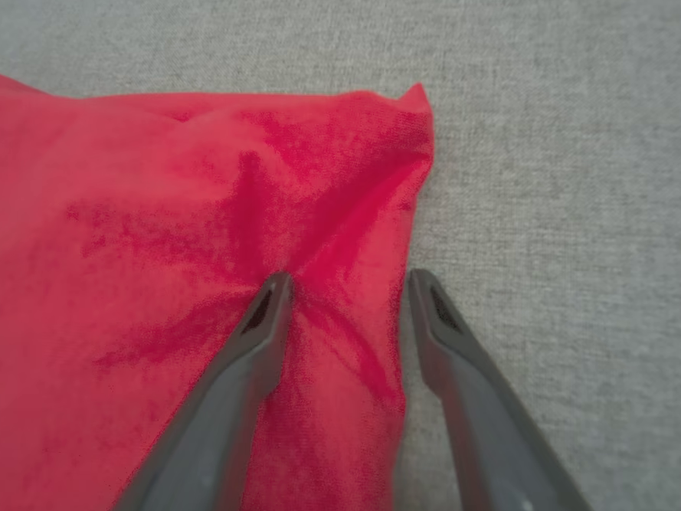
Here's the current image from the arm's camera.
What's the depth of the spot at 338,462 in this frame?
A. 5.1 cm B. 8.7 cm C. 14.9 cm D. 3.0 cm
B

Estimate the real-world distance between the spot at 588,82 and the spot at 469,178.
A. 13.4 cm B. 4.6 cm C. 7.8 cm
B

Please tell me the depth of the spot at 422,21 as seen from the camera.
A. 12.8 cm B. 23.7 cm C. 6.9 cm
A

How far is the spot at 138,166 from me, looking through this camera?
A. 10.7 cm B. 34.9 cm C. 62.9 cm D. 19.3 cm
A

Tell me which of the spot at 644,157 and the spot at 144,19 sits nearer to the lens.
A. the spot at 644,157 B. the spot at 144,19
A

Depth reading at the spot at 588,82?
A. 10.8 cm B. 24.2 cm C. 16.2 cm D. 36.2 cm
A

